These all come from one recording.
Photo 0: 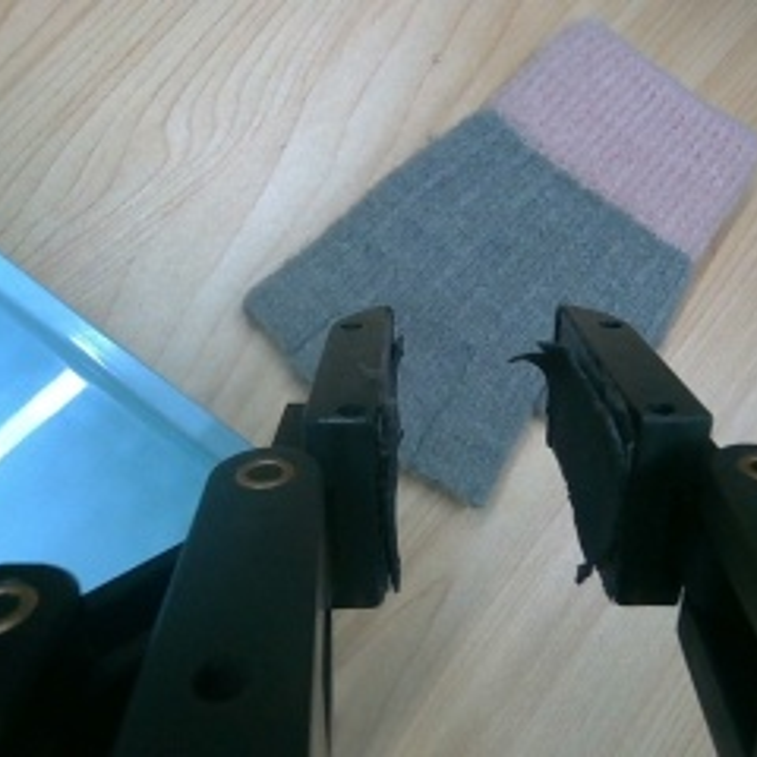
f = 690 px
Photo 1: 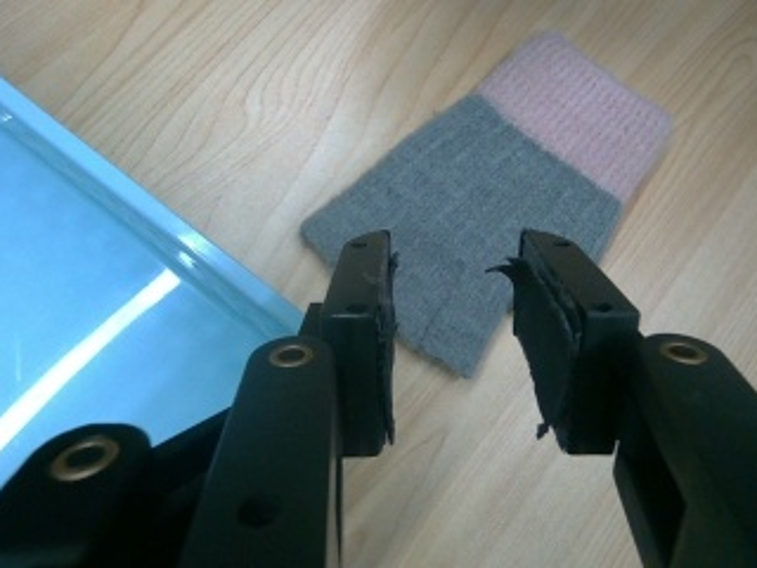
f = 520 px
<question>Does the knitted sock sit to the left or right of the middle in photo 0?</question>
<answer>right</answer>
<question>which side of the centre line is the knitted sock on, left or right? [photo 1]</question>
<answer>right</answer>
